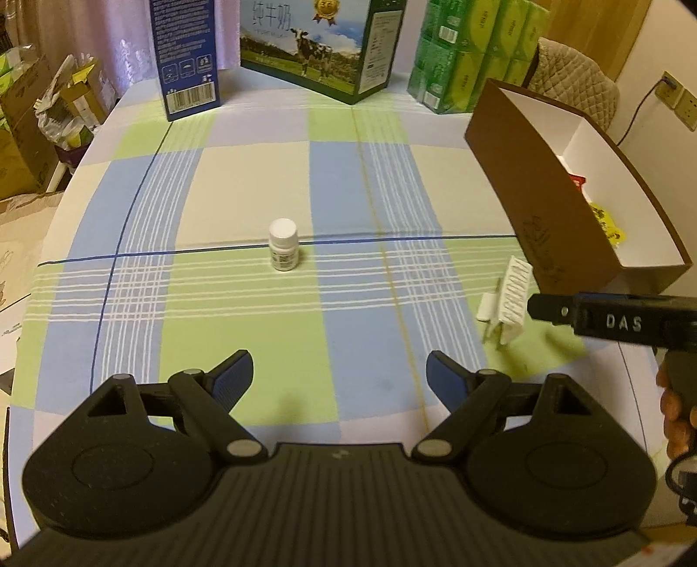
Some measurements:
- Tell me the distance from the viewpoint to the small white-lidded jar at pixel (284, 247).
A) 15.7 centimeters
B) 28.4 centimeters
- B
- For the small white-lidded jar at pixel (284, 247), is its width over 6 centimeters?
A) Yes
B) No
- B
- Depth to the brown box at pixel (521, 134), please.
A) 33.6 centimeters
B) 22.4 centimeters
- A
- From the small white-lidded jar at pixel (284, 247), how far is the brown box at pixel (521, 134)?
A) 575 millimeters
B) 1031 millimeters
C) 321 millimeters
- C
